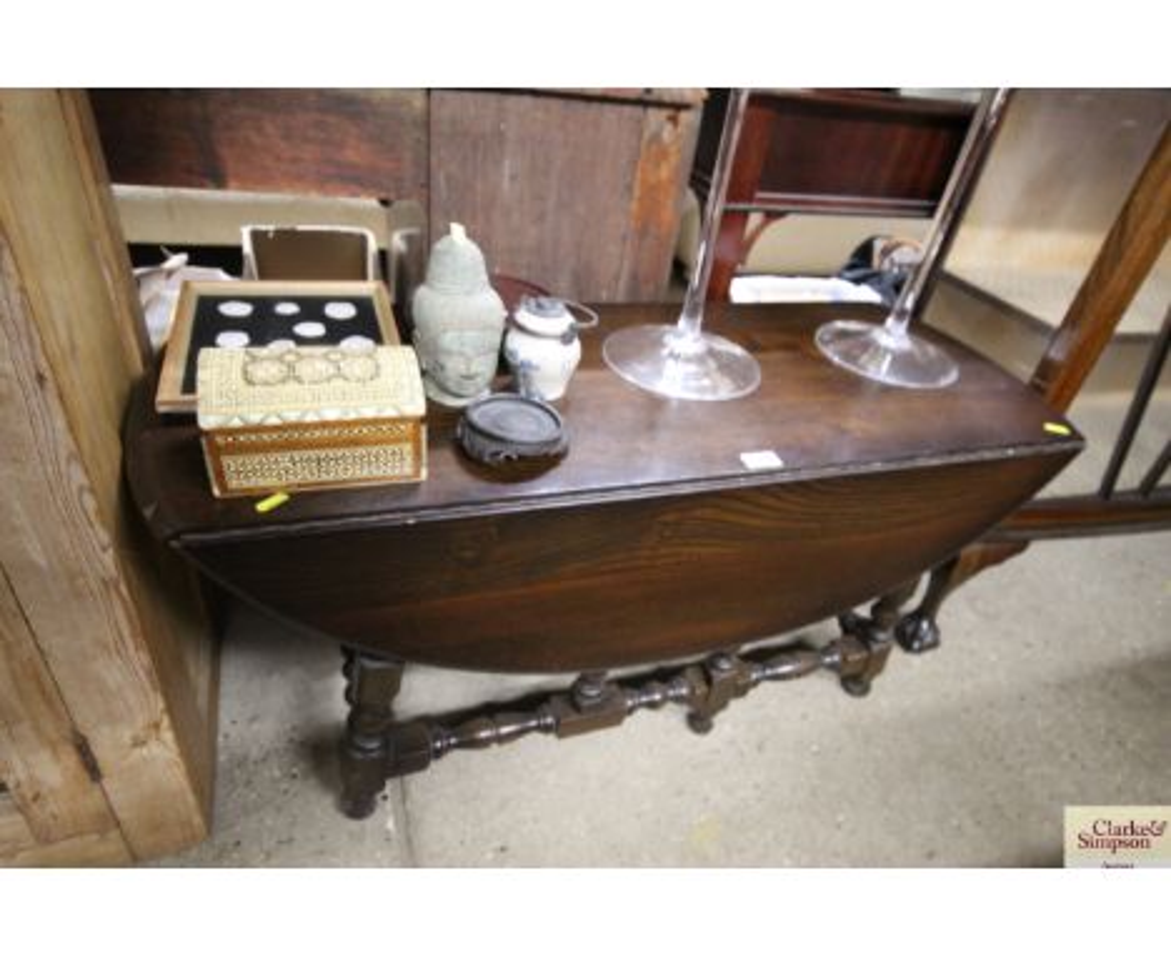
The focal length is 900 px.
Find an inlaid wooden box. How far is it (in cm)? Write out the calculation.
Location: (311, 419)
Opposite edges: (198, 419), (424, 414)
Span in pixels = sqrt((424 - 198)^2 + (419 - 414)^2) = 226 px
Physical span: about 23.2 cm
Depth = focal length * physical span / span in pixels = 900 * 23.2 / 226 = 92.4 cm
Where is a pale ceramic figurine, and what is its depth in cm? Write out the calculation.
Location: (456, 321)
Opposite edges: (456, 223), (459, 406)
Span in pixels = sqrt((459 - 456)^2 + (406 - 223)^2) = 183 px
Physical span: about 21.3 cm
Depth = focal length * physical span / span in pixels = 900 * 21.3 / 183 = 104.8 cm
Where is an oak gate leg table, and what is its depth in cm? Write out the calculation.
Location: (621, 536)
Opposite edges: (216, 581), (1079, 446)
Span in pixels = sqrt((1079 - 216)^2 + (581 - 446)^2) = 873 px
Physical span: about 110.9 cm
Depth = focal length * physical span / span in pixels = 900 * 110.9 / 873 = 114.3 cm
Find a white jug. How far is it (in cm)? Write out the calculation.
Location: (546, 344)
Opposite edges: (534, 396), (554, 299)
Span in pixels = sqrt((554 - 534)^2 + (396 - 299)^2) = 99 px
Physical span: about 12.2 cm
Depth = focal length * physical span / span in pixels = 900 * 12.2 / 99 = 110.9 cm
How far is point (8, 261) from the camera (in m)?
0.82
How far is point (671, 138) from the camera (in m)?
1.31
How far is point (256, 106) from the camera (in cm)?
113.5
